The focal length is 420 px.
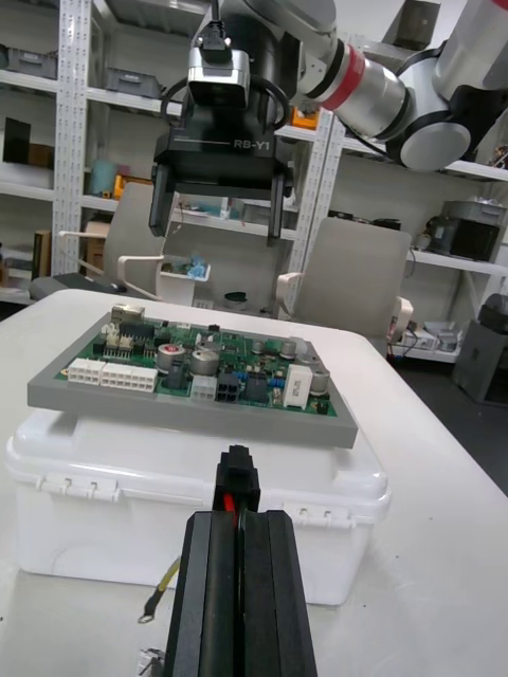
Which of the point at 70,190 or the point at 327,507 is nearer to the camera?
the point at 327,507

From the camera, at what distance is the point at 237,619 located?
82 millimetres

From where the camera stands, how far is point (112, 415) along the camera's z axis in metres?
0.242

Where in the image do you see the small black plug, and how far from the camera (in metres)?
(238,473), 0.125 metres

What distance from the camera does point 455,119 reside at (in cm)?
43.7

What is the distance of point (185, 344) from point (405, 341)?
2.809 m

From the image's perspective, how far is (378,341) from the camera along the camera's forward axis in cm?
191.7

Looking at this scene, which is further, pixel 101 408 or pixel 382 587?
pixel 382 587

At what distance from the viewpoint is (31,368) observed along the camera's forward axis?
56.1 cm

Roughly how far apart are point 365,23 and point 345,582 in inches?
117.77

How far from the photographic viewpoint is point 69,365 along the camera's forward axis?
27.1cm

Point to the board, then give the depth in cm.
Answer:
[202, 370], 27.4 cm

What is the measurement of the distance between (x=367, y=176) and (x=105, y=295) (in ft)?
8.233

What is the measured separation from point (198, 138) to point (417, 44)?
2483 millimetres

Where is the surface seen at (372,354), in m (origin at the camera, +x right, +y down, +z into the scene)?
(0.266, 0.039, 0.911)

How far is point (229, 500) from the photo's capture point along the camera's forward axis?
0.388 feet

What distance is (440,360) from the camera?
294.8 cm

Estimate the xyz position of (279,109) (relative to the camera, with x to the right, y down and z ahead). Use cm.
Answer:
(2.6, -20.4, 36.9)

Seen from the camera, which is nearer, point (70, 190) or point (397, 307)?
point (397, 307)
